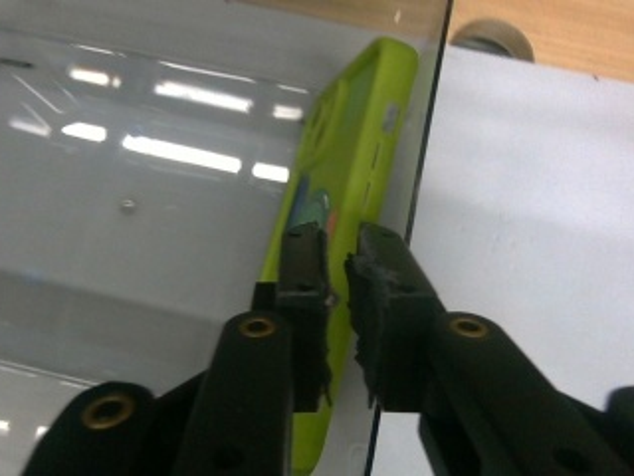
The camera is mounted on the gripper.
From the lens, the lime-green phone case at (361, 127) is about 5.3 inches away.
The distance from the camera to the spot at pixel (72, 165) is 8.2 inches.
The Euclidean distance from the lime-green phone case at (361, 127) to the spot at pixel (244, 48) measures 4.9 inches.
The depth of the spot at pixel (528, 242) is 8.6 inches.
